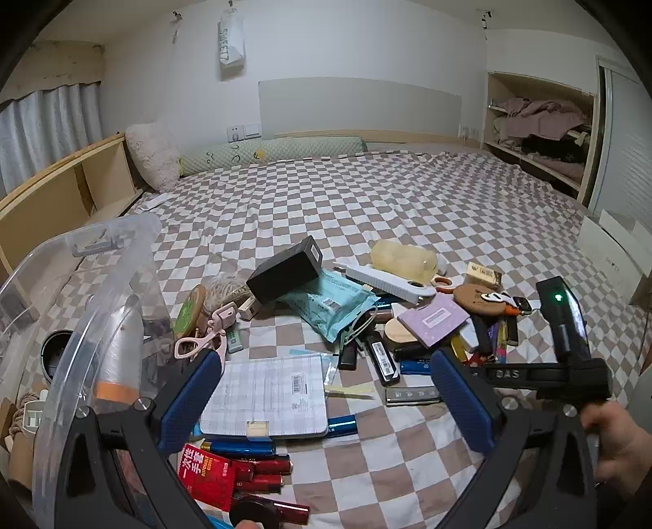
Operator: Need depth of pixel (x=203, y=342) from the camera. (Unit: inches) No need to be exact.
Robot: ~12 in
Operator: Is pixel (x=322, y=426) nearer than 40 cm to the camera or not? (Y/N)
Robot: Y
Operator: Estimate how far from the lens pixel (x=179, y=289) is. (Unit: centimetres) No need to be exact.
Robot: ~43 cm
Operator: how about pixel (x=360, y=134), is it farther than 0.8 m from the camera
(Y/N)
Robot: Y
